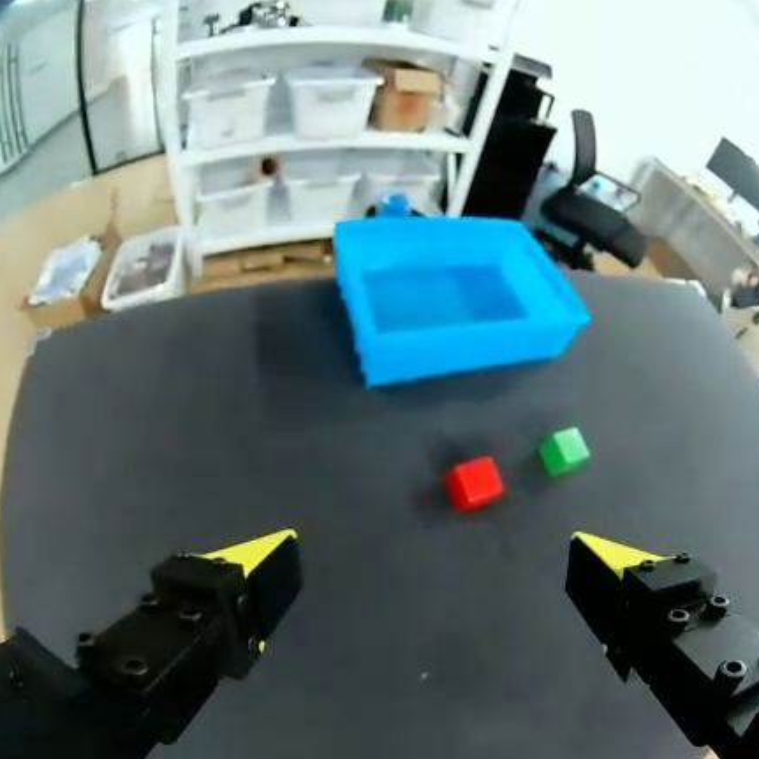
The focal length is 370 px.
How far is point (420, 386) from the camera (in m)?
0.343
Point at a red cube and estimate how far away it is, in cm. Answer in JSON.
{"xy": [474, 481], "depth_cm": 27.5}
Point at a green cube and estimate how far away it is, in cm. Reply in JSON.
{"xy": [564, 453], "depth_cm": 30.7}
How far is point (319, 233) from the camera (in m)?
1.332
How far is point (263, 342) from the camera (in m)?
0.329
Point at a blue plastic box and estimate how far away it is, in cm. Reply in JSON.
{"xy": [446, 294], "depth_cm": 41.3}
